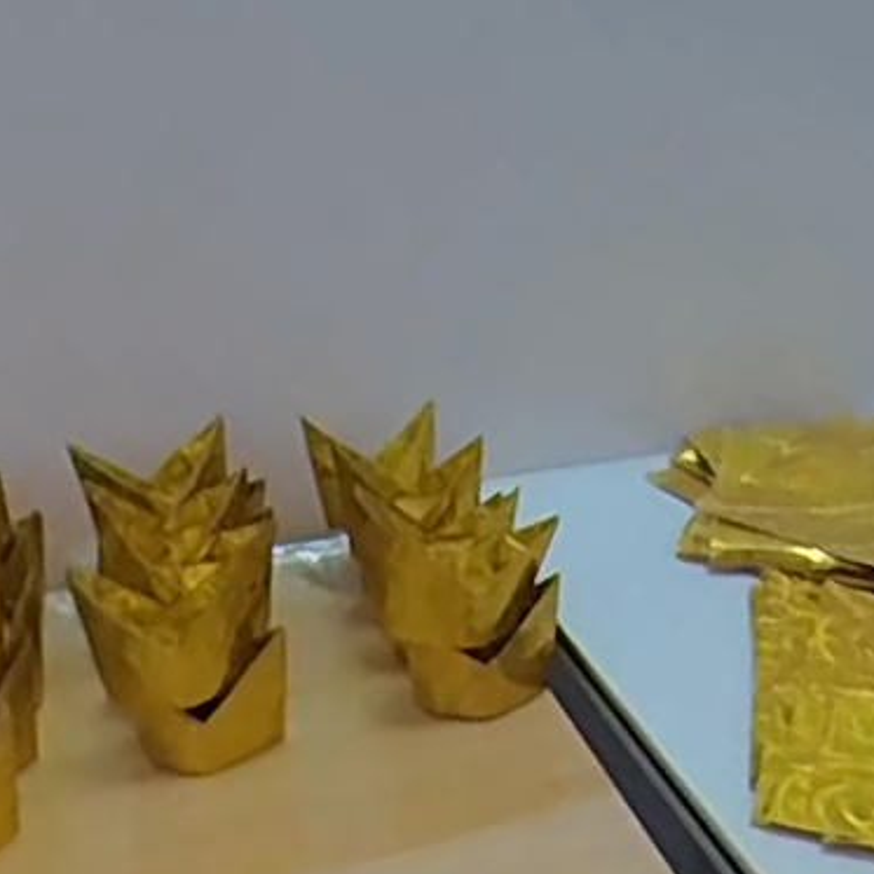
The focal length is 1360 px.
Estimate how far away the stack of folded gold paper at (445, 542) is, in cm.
50.9
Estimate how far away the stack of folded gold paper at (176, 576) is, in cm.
48.1
